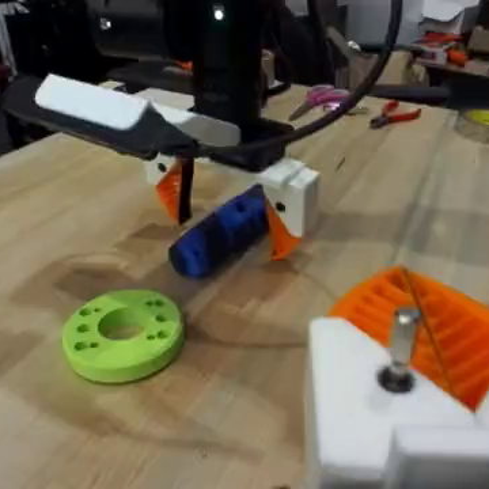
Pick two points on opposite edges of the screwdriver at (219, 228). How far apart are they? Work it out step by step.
Real size ~ 4.6 cm
Endpoints: (209, 214), (237, 253)
Size in the image = sqrt((237 - 209)**2 + (253 - 214)**2) = 48 px
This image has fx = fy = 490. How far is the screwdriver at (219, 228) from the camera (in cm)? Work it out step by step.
Depth = focal length * real size / size in the image = 490 * 4.6 / 48 = 47.0 cm
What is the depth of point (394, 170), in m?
0.686
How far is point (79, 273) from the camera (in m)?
0.461
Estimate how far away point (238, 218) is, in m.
0.490
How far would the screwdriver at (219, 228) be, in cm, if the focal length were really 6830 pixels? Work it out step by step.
Depth = focal length * real size / size in the image = 6830 * 4.6 / 48 = 654.5 cm
